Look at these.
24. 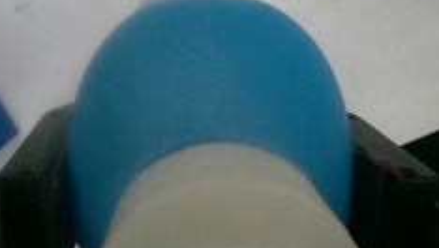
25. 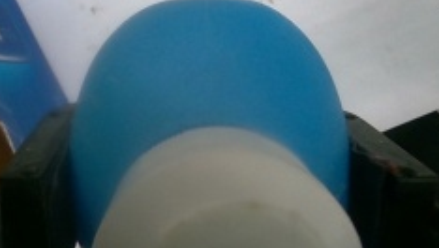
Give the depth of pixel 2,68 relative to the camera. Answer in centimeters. 33.2 centimetres
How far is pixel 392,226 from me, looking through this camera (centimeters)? 7.8 centimetres
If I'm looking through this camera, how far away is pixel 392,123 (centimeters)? 49.4 centimetres
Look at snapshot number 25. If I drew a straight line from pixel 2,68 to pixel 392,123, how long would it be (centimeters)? 41.8 centimetres
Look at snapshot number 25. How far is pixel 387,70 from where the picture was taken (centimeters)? 48.0 centimetres
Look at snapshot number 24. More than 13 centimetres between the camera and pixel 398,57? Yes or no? yes
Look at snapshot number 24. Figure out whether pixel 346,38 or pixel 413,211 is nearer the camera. pixel 413,211
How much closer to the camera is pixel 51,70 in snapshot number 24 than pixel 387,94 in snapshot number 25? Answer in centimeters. 20.6 centimetres
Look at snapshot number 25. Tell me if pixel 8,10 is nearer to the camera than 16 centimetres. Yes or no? no
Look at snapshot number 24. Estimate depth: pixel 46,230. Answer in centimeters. 6.8 centimetres
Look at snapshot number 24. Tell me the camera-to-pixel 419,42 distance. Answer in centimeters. 30.2 centimetres
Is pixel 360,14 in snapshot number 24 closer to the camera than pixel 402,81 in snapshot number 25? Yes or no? yes
